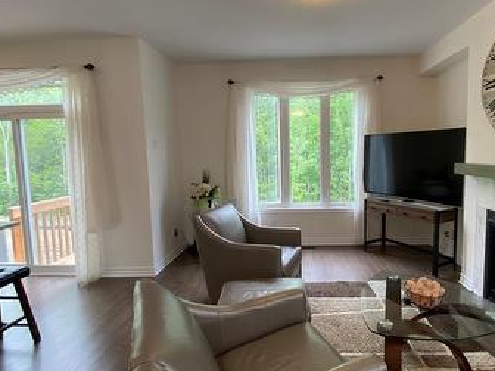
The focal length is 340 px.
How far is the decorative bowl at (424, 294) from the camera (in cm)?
193.6
